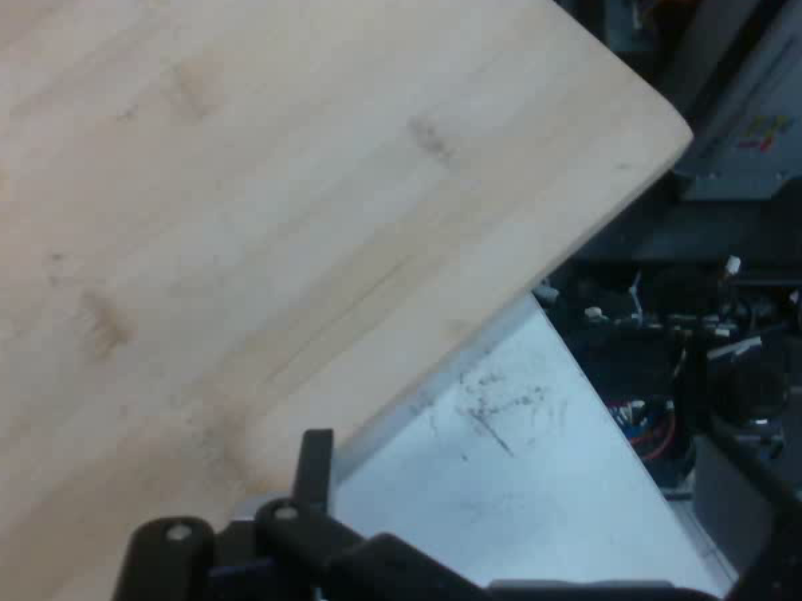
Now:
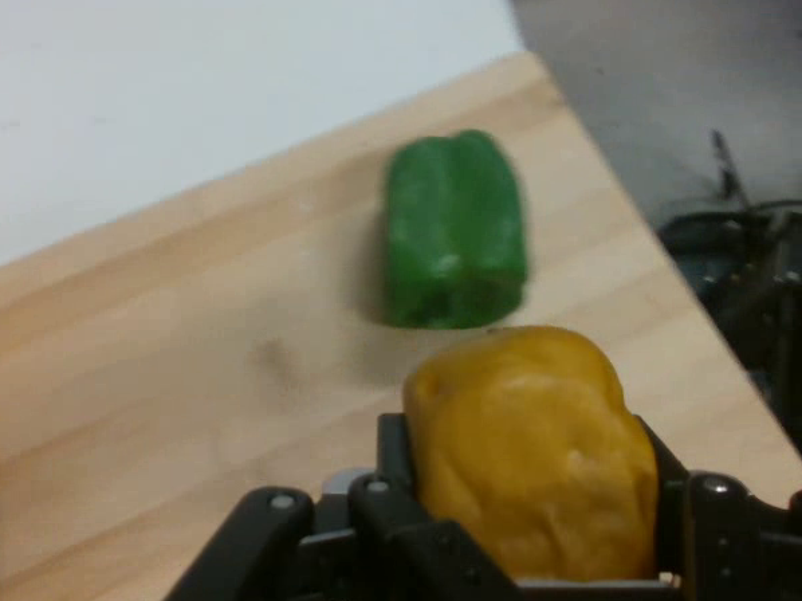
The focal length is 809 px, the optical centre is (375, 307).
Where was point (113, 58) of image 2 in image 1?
out of view
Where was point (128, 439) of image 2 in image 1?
out of view
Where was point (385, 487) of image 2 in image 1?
on the gripper
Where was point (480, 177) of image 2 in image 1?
out of view
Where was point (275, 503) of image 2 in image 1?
on the gripper
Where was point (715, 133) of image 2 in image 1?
out of view
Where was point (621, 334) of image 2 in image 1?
out of view
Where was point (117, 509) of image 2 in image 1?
out of view
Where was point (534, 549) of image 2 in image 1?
out of view
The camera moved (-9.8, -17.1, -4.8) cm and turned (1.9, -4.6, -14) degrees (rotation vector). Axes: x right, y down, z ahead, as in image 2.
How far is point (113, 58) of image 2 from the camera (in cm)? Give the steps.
Match in image 1: out of view, so can't triangulate
Estimated depth ≈ 44.1 cm
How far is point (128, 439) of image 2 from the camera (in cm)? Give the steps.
Match in image 1: out of view, so can't triangulate
Estimated depth ≈ 37.2 cm
